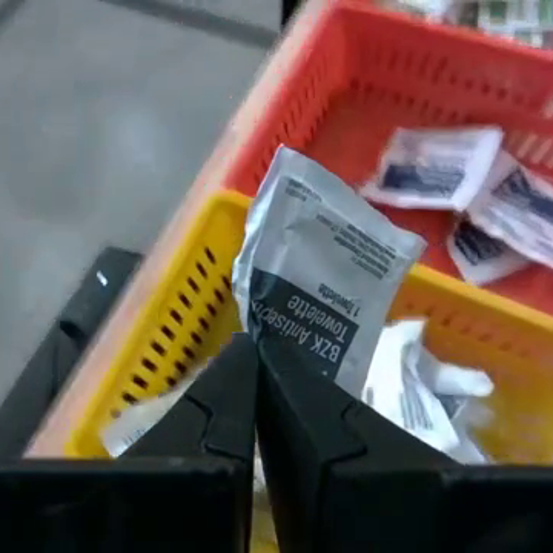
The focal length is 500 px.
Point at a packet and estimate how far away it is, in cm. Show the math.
Location: (324, 260)
Edge pixels: (244, 240), (390, 303)
Size in the image = √((390 − 244)² + (303 − 240)²) = 159 px
True size ≈ 4.0 cm
Depth = focal length × true size / size in the image = 500 × 4.0 / 159 = 12.6 cm
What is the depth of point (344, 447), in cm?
6.1
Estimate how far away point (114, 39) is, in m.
1.487
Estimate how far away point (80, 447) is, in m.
0.161
